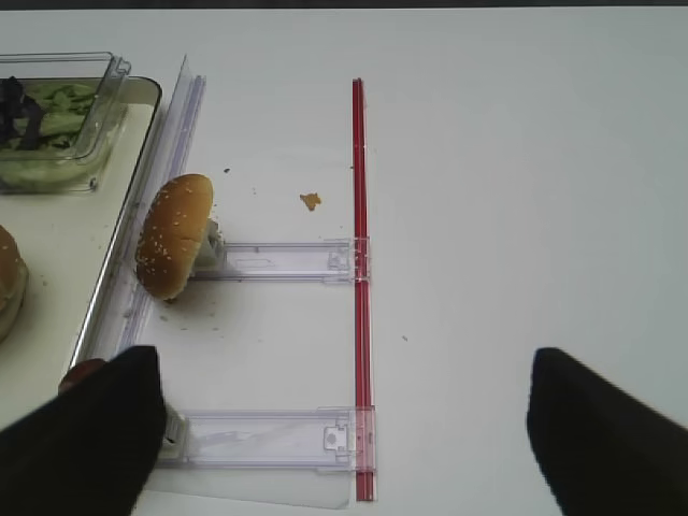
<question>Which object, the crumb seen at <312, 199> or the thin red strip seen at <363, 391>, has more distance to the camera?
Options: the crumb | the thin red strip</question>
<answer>the crumb</answer>
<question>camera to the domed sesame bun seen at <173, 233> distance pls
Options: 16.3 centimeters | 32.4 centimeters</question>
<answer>32.4 centimeters</answer>
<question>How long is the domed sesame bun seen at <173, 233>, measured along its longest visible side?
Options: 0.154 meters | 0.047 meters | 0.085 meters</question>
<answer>0.085 meters</answer>
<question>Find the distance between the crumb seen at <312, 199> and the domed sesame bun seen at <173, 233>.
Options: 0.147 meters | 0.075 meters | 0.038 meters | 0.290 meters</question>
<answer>0.147 meters</answer>
